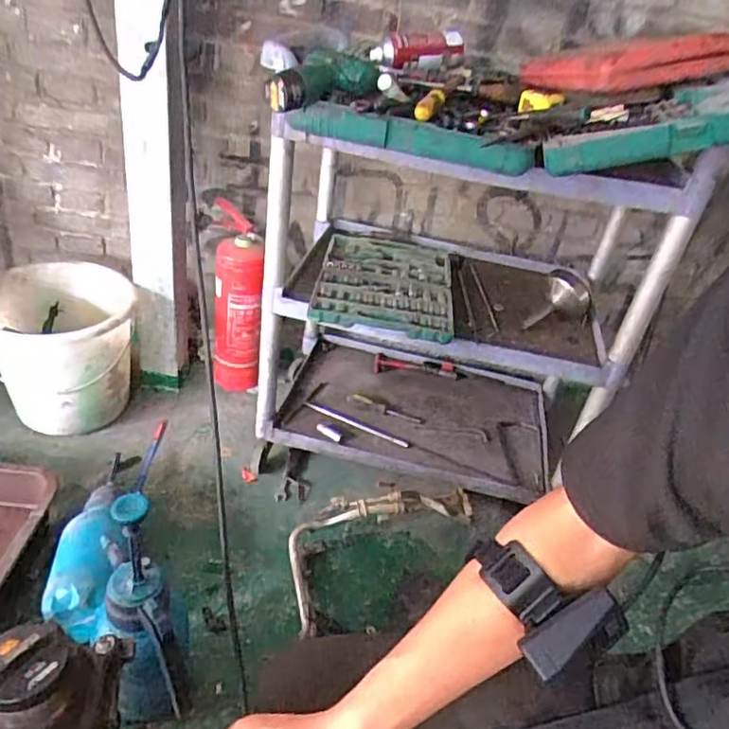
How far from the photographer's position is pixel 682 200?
0.948 meters

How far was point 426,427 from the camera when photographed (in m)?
1.484

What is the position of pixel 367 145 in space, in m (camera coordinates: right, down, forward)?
(0.005, -0.350, 0.951)

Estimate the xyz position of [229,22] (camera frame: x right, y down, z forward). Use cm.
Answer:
(-33.1, -84.1, 146.3)

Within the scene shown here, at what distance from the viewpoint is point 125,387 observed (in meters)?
1.455

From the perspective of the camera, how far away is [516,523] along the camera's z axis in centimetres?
43.6

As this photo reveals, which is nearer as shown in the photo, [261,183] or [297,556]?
[297,556]

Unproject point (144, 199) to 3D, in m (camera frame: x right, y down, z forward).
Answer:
(-0.490, -0.368, 1.326)

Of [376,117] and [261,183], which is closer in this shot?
[376,117]

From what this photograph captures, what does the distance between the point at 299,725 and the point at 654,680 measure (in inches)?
10.42

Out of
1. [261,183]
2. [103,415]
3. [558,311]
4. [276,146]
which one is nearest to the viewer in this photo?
[276,146]

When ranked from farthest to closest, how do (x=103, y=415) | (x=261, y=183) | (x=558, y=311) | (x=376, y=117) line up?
(x=261, y=183) > (x=103, y=415) > (x=558, y=311) > (x=376, y=117)

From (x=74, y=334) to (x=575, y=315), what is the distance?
1.049 m

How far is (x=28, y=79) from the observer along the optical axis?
134.7cm

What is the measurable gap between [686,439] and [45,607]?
988 millimetres

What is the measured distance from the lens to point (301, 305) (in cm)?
117.7

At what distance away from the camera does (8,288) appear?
4.542ft

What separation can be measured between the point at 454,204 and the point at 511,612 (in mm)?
1405

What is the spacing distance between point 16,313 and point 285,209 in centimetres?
72.3

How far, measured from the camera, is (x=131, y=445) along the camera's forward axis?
1445 mm

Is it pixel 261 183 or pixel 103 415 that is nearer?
pixel 103 415

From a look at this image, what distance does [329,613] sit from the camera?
3.631 feet

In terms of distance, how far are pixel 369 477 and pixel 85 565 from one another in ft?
2.204
